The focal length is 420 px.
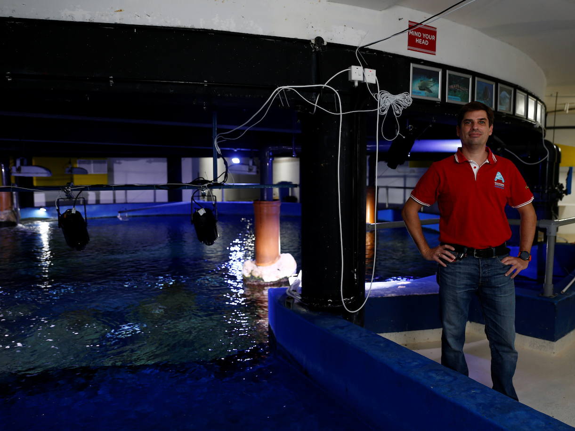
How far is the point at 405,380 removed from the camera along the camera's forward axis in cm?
224

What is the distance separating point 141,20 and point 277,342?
9.71ft

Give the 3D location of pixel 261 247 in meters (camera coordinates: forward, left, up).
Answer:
(7.72, 0.47, -0.60)

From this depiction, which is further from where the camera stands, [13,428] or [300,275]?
[300,275]

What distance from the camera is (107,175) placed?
76.9ft

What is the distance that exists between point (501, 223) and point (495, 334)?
0.67 m

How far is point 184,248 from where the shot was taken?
10.0 metres

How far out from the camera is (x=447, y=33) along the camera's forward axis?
3.98m

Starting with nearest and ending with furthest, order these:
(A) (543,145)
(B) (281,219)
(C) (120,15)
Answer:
(C) (120,15)
(A) (543,145)
(B) (281,219)

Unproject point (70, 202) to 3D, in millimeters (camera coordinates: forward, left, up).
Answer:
(16990, 8689, 519)

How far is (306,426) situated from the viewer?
2.70 meters

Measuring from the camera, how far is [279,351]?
155 inches

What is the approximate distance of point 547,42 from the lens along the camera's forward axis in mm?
4605

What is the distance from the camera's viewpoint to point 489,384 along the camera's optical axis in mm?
3071

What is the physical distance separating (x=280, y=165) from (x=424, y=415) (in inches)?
920

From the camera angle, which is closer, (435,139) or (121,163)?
(435,139)

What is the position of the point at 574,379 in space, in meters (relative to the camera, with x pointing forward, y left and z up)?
(3.11, -2.17, -1.24)

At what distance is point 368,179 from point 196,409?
51.6 feet

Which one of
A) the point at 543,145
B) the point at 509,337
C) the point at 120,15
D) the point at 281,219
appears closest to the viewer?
the point at 509,337

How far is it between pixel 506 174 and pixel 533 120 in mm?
3887

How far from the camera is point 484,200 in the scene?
242 centimetres

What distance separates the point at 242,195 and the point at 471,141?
23071 mm

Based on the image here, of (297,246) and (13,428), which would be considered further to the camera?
(297,246)
